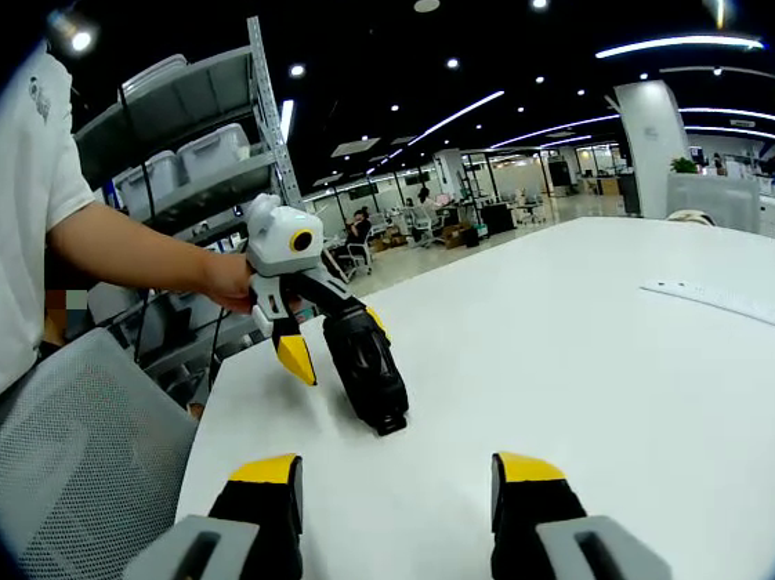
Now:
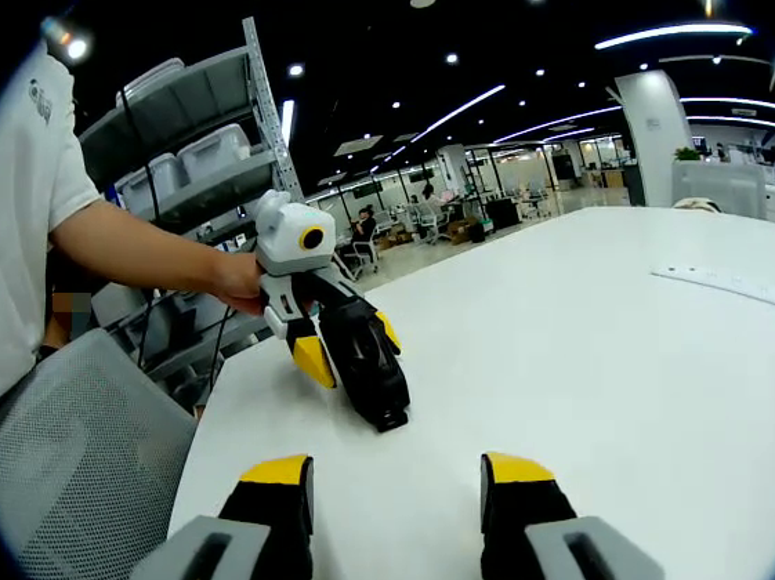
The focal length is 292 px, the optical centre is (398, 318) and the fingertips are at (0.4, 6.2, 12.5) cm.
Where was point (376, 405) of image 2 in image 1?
[376, 410]
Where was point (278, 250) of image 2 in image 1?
[268, 252]
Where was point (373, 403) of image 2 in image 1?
[373, 408]
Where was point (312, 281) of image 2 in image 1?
[302, 281]
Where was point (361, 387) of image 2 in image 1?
[362, 392]
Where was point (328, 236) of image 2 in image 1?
[316, 239]
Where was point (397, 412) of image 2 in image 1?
[397, 417]
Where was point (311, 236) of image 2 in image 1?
[301, 239]
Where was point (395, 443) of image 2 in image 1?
[395, 447]
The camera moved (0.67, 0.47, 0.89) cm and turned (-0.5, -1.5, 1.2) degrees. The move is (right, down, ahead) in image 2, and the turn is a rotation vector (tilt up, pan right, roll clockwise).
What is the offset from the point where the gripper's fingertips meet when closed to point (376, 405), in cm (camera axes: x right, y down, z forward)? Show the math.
In image 1: (376, 410)
Lens distortion: small
Corrected for the turn = (376, 410) rotated by (0.5, 1.5, -1.2) degrees = (386, 407)
Shift in x = 386 - 376 = 10 px
Pixels from centre = 386 - 398 = -12 px
Depth = (focal length · move right - pixels from centre · move ahead) / shift = (292 · 0.67 - (-12) · 0.89) / 10 = (195.64 - (-10.68)) / 10 = 206.32 / 10 = 20.6 cm
Right of the camera ≈ -1.6 cm
Down from the camera ≈ 6.4 cm
Offset = (right, down, depth) - fingertips = (-1.6, 6.4, 20.6) - (0.4, 6.2, 12.5) = (-2.0, 0.2, 8.1) cm
Would the fingertips close on that exact spot? no
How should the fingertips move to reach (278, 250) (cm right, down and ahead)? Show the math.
In image 1: (268, 252)
Lens distortion: too large to triangulate
Estimated depth ≈ 26.0 cm
Right of the camera ≈ -11.6 cm
Down from the camera ≈ -6.6 cm
Offset = (right, down, depth) - fingertips = (-11.6, -6.6, 26.0) - (0.4, 6.2, 12.5) = (-12.0, -12.8, 13.5) cm
Would the fingertips close on that exact spot? no
